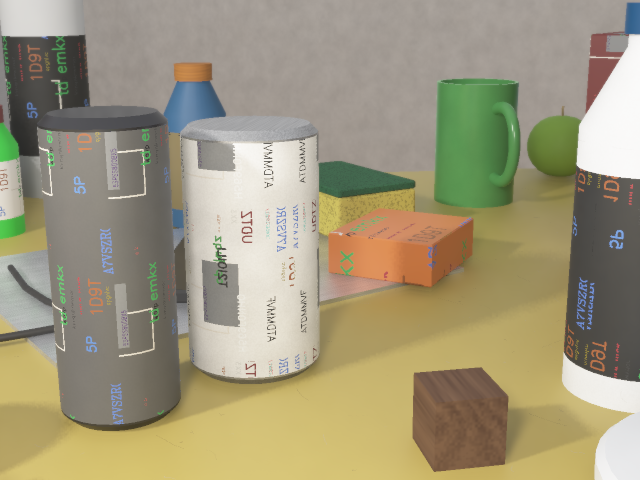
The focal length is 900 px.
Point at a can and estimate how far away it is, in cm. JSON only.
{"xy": [111, 263], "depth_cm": 36.2}
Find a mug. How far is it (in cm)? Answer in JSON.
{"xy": [476, 142], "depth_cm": 78.9}
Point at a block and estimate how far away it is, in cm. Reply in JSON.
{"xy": [459, 419], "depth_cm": 34.6}
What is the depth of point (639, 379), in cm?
39.5
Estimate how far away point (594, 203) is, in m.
0.391
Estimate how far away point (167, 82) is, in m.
4.193
